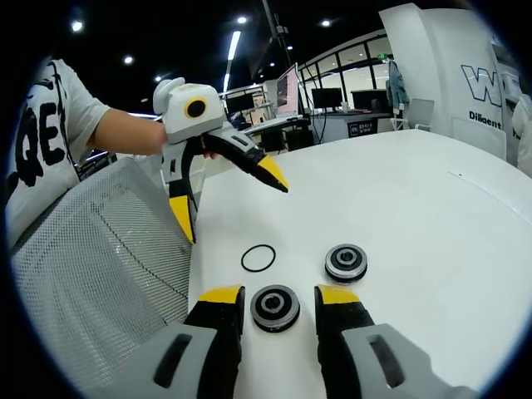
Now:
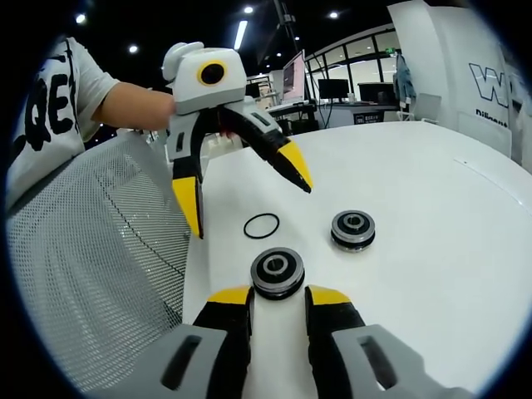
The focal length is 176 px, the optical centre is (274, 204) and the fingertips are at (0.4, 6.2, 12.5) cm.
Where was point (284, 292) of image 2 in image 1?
[282, 326]
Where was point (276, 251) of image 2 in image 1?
[272, 288]
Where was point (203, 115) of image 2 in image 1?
[190, 142]
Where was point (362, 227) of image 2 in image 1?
[355, 262]
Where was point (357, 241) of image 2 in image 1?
[350, 276]
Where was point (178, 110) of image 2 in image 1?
[169, 140]
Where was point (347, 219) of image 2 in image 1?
[340, 255]
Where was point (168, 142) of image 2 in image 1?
[163, 167]
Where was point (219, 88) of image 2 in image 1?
[202, 119]
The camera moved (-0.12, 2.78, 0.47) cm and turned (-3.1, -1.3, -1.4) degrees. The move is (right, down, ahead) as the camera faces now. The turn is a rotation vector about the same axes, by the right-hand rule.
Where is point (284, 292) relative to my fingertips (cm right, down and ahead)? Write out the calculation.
In image 1: (282, 326)
Lens distortion: too large to triangulate
Depth ≈ 11.6 cm
Right of the camera ≈ 0.7 cm
Down from the camera ≈ 6.4 cm
From the fingertips = (right, down, depth) - fingertips = (0.7, 6.4, 11.6) - (0.4, 6.2, 12.5) = (0.3, 0.2, -0.9) cm
Between the fingers? yes
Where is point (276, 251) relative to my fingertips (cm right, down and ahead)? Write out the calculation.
In image 1: (272, 288)
Lens distortion: too large to triangulate
Depth ≈ 14.2 cm
Right of the camera = (x - centre x) × depth / focal length = (276 - 274) × 14.2 / 176 = 0.2 cm
Down from the camera = (y - centre y) × depth / focal length = (251 - 204) × 14.2 / 176 = 3.8 cm
From the fingertips = (right, down, depth) - fingertips = (0.2, 3.8, 14.2) - (0.4, 6.2, 12.5) = (-0.2, -2.4, 1.7) cm
Between the fingers? no
